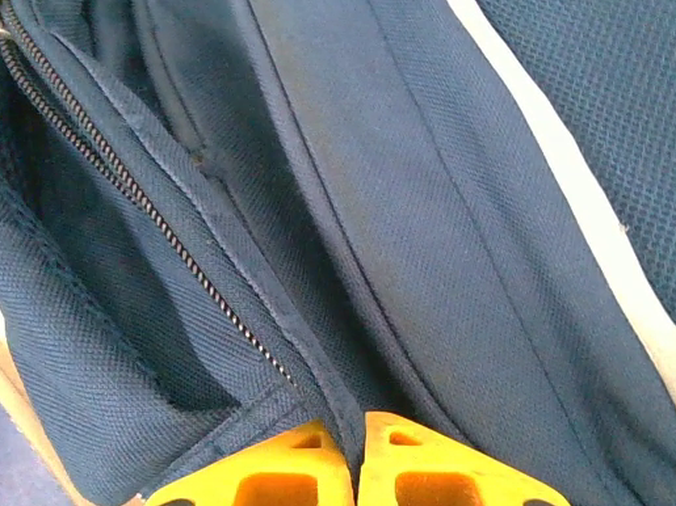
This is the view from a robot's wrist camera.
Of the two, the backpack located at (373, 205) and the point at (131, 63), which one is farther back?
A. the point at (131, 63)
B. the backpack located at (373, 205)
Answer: A. the point at (131, 63)
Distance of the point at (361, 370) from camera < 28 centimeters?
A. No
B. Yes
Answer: B. Yes
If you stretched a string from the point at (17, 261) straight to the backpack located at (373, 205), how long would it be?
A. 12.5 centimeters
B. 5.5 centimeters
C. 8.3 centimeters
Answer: C. 8.3 centimeters
